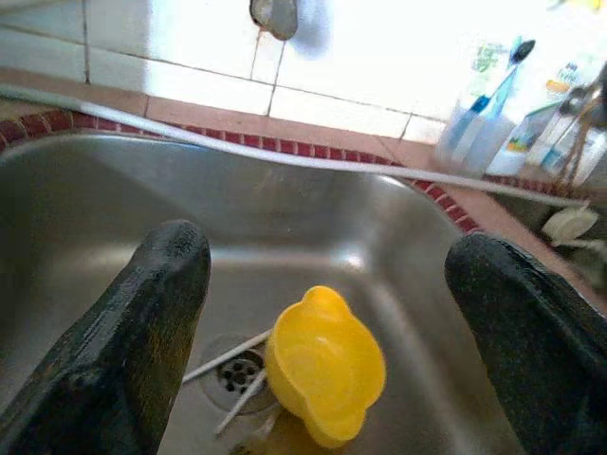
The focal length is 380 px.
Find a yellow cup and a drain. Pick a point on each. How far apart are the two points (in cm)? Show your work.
Yellow cup: pixel (324, 362), depth ≈ 33.0 cm
Drain: pixel (237, 372), depth ≈ 35.0 cm
Gap in the image plane ≈ 8.1 cm
Depth gap = 35.0 − 33.0 = 2.0 cm
Straight-line distance = √(gap in the image plane² + depth gap²) = √(8.1² + 2.0²) = 8.3 cm
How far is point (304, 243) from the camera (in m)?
0.457
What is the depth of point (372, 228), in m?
0.451
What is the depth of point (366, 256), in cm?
46.5
